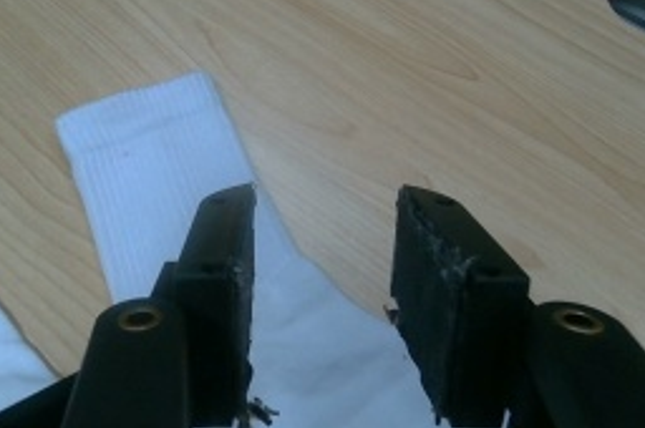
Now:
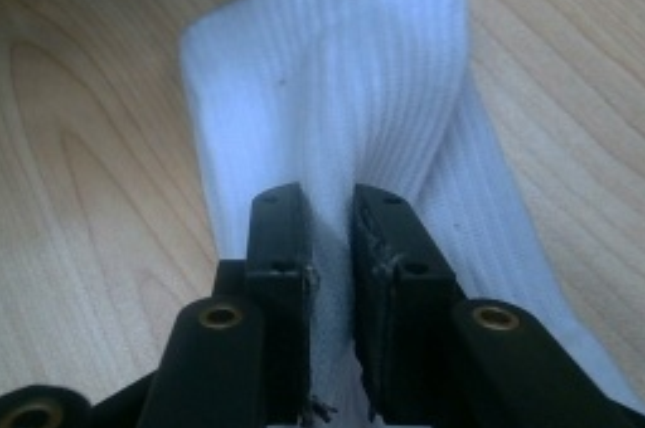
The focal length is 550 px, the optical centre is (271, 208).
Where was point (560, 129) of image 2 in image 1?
[8, 199]
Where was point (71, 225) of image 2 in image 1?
out of view
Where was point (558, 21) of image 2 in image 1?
[16, 135]
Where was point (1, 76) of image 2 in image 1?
out of view
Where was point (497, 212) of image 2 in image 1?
out of view
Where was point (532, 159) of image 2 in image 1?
out of view
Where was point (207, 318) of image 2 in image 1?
on the gripper
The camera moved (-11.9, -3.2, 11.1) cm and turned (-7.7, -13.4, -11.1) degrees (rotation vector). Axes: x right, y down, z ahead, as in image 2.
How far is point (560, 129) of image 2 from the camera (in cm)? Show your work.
Match in image 1: (8, 199)
Lens distortion: small
With the camera's turn undone = (8, 199) rotated by (7.7, 13.4, 11.1) degrees = (162, 92)
Parallax in x = 162 - 560 = -398 px
Pixels from centre = 162 - 271 = -109 px
Depth = (focal length * move right - pixels from centre * move ahead) / parallax = (550 * (-11.9) - (-109) * 11.1) / (-398) = (-6545 - (-1209.9)) / (-398) = -5335.1 / (-398) = 13.4 cm
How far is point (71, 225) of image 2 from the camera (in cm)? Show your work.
Match in image 1: out of view, so can't triangulate
Depth by eye ~ 14.4 cm
